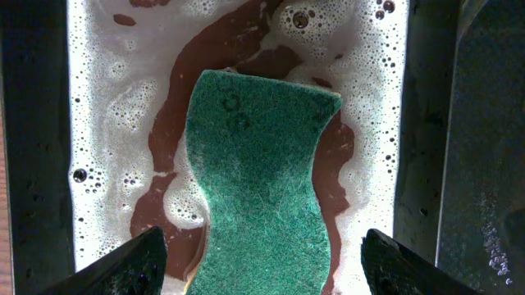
If the end effector travels 6.1 cm straight along where it's pointed, does it stop short of the sponge at (262, 180)? True or false?
False
